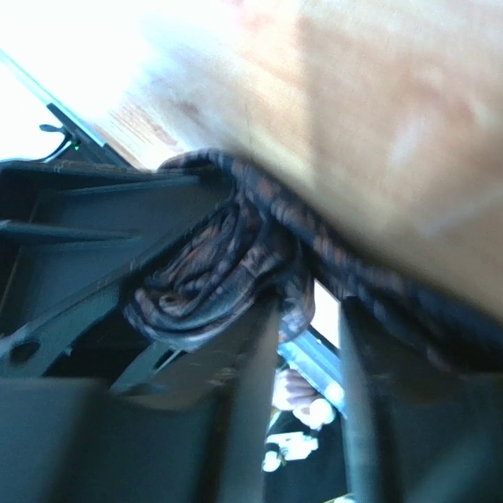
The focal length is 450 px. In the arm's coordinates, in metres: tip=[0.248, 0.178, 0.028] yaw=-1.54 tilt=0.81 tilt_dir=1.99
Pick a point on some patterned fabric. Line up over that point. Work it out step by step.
Patterned fabric: at (264, 246)
Going straight down, the gripper lands at: (304, 301)
Offset right in the image ≈ -0.016 m
Offset up in the image ≈ 0.022 m
Image right, in the arm's axes = (cos(yaw), sin(yaw)) = (cos(-1.54), sin(-1.54)) = (0.031, -1.000)
Image up, in the arm's axes = (-sin(yaw), cos(yaw)) = (1.000, 0.031)
Move = offset right × image right + offset up × image up = -0.016 × (0.031, -1.000) + 0.022 × (1.000, 0.031) = (0.022, 0.017) m
Goal = tip + move = (0.248, 0.178) + (0.022, 0.017) = (0.270, 0.195) m
Distance to move = √(0.022² + 0.017²) = 0.028 m
Lined up already (within 0.02 m)? 0.028 ≥ 0.02, so no
